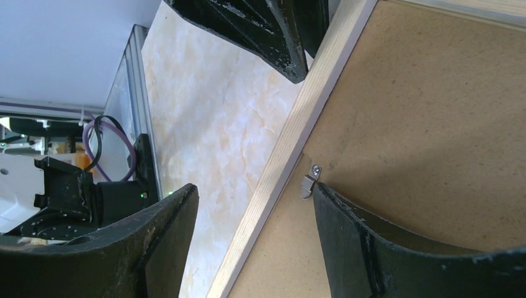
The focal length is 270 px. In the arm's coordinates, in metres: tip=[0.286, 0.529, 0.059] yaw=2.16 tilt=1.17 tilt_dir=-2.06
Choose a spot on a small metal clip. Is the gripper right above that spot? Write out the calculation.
Small metal clip: pixel (311, 178)
Where the gripper would land: (290, 186)
Gap right in the picture ≈ 0.018 m
Gap up in the picture ≈ 0.005 m
Picture right, in the arm's axes = (cos(yaw), sin(yaw)) = (cos(2.16), sin(2.16)) = (-0.556, 0.831)
Picture up, in the arm's axes = (-sin(yaw), cos(yaw)) = (-0.831, -0.556)
Move = gap right * picture right + gap up * picture up = 0.018 * (-0.556, 0.831) + 0.005 * (-0.831, -0.556) = (-0.014, 0.012) m
Goal = tip + move = (0.286, 0.529) + (-0.014, 0.012) = (0.272, 0.541) m
Length of the move = sqrt((-0.014)^2 + 0.012^2) = 0.018 m
Lined up (within 0.02 m)? 0.018 < 0.02, so yes
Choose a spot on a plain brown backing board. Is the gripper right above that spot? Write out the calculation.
Plain brown backing board: pixel (415, 145)
Where the gripper would land: (290, 186)
Gap right in the picture ≈ 0.074 m
Gap up in the picture ≈ 0.020 m
Picture right, in the arm's axes = (cos(yaw), sin(yaw)) = (cos(2.16), sin(2.16)) = (-0.556, 0.831)
Picture up, in the arm's axes = (-sin(yaw), cos(yaw)) = (-0.831, -0.556)
Move = gap right * picture right + gap up * picture up = 0.074 * (-0.556, 0.831) + 0.020 * (-0.831, -0.556) = (-0.058, 0.050) m
Goal = tip + move = (0.286, 0.529) + (-0.058, 0.050) = (0.228, 0.579) m
Length of the move = sqrt((-0.058)^2 + 0.050^2) = 0.077 m
Lined up (within 0.02 m)? 0.077 >= 0.02, so no
